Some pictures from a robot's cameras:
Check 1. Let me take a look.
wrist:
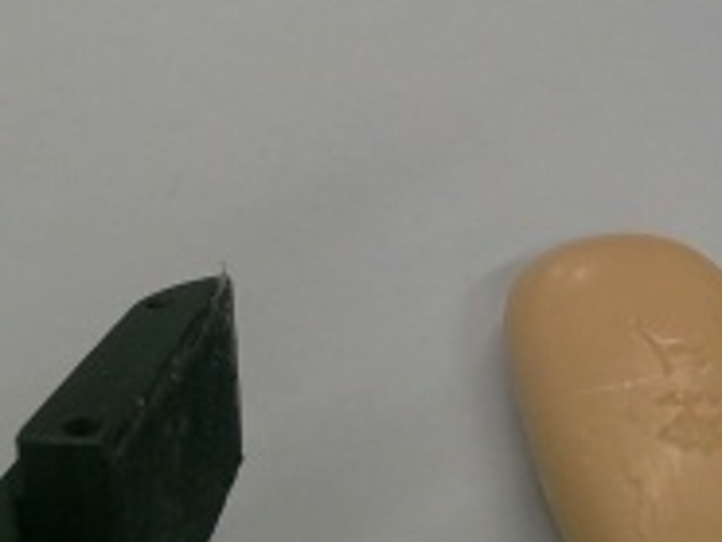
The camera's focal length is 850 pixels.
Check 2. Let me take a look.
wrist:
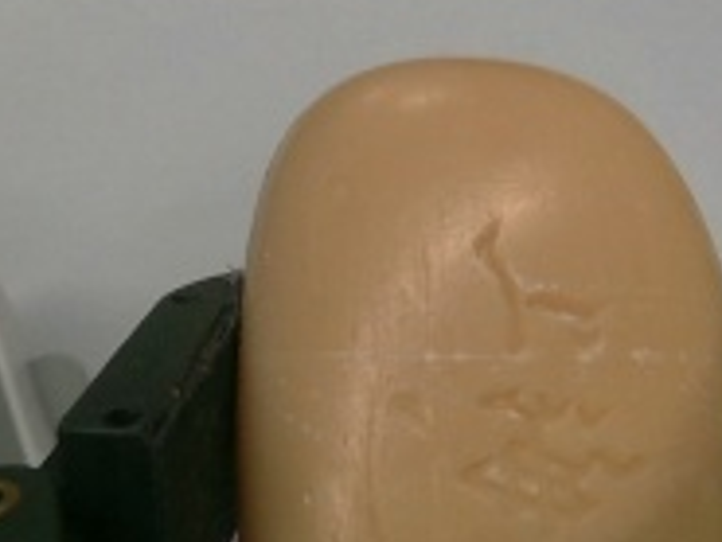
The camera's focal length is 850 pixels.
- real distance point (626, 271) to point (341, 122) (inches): 1.5
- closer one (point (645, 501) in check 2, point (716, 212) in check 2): point (645, 501) in check 2
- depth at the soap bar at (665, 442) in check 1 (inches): 6.1
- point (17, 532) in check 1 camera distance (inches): 2.7
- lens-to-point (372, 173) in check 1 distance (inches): 9.1
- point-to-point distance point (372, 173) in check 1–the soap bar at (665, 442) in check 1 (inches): 4.3
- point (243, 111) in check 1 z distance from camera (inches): 9.7
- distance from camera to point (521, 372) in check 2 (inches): 3.2
